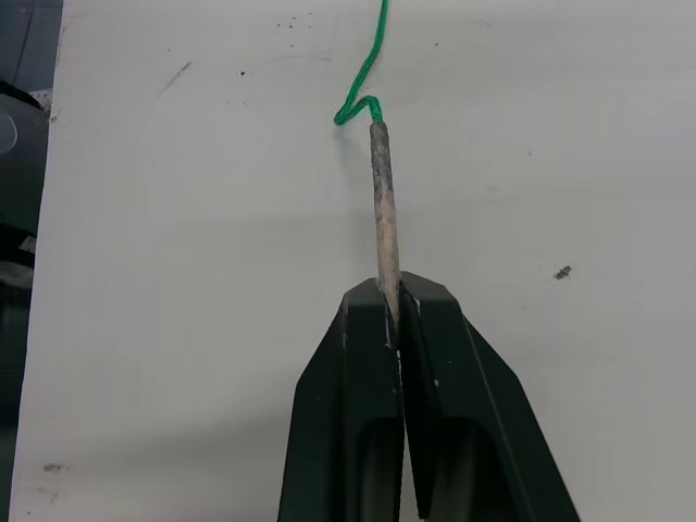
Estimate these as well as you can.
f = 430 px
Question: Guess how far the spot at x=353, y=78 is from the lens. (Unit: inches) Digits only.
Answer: 6.3

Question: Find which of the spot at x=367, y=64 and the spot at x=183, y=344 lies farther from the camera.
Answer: spot at x=367, y=64

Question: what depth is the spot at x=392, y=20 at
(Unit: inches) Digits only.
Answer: 6.8

